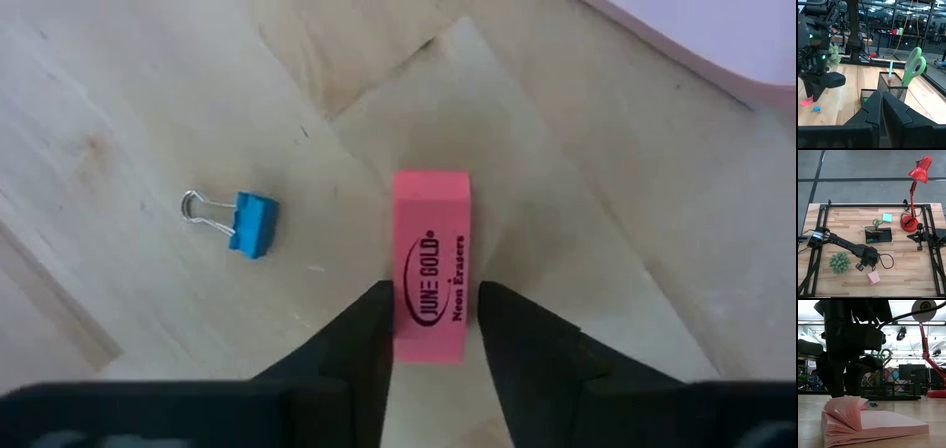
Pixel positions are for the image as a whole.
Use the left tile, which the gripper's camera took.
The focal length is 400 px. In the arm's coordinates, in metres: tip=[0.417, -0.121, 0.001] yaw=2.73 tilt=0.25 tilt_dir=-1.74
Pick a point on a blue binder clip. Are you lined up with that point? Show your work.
Blue binder clip: pixel (236, 223)
Where the gripper would land: (438, 298)
Offset right in the image ≈ -0.054 m
Offset up in the image ≈ 0.020 m
Image right, in the arm's axes = (cos(yaw), sin(yaw)) = (cos(2.73), sin(2.73)) = (-0.916, 0.400)
Image up, in the arm's axes = (-sin(yaw), cos(yaw)) = (-0.400, -0.916)
Move = offset right · image right + offset up · image up = -0.054 · (-0.916, 0.400) + 0.020 · (-0.400, -0.916) = (0.041, -0.040) m
Target = tip + move = (0.417, -0.121) + (0.041, -0.040) = (0.458, -0.161) m
Length of the move = √(0.041² + (-0.040)²) = 0.057 m
Lined up (within 0.02 m)? 0.057 ≥ 0.02, so no
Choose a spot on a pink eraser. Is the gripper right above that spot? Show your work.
Pink eraser: pixel (434, 254)
Where the gripper would land: (438, 298)
Offset right in the image ≈ -0.001 m
Offset up in the image ≈ 0.013 m
Image right, in the arm's axes = (cos(yaw), sin(yaw)) = (cos(2.73), sin(2.73)) = (-0.916, 0.400)
Image up, in the arm's axes = (-sin(yaw), cos(yaw)) = (-0.400, -0.916)
Move = offset right · image right + offset up · image up = -0.001 · (-0.916, 0.400) + 0.013 · (-0.400, -0.916) = (-0.004, -0.012) m
Target = tip + move = (0.417, -0.121) + (-0.004, -0.012) = (0.413, -0.133) m
Length of the move = √((-0.004)² + (-0.012)²) = 0.013 m
Lined up (within 0.02 m)? 0.013 < 0.02, so yes
